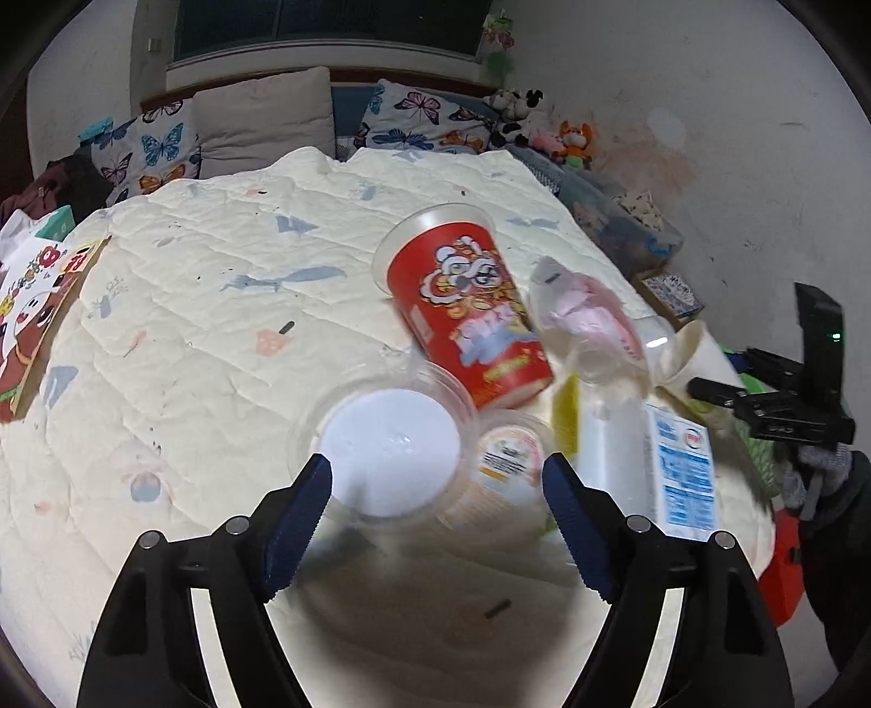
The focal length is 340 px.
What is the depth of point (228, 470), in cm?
15.1
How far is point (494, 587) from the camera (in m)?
0.142
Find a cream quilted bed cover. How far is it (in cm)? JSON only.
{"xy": [167, 407], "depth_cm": 16.2}
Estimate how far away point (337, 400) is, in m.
0.191
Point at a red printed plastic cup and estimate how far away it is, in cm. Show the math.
Location: (440, 264)
Endpoints: (412, 331), (516, 289)
Size in the image = √((516 - 412)² + (331 - 289)²) = 112 px
Real size ≈ 6.4 cm
Depth = focal length · real size / size in the image = 340 · 6.4 / 112 = 19.4 cm
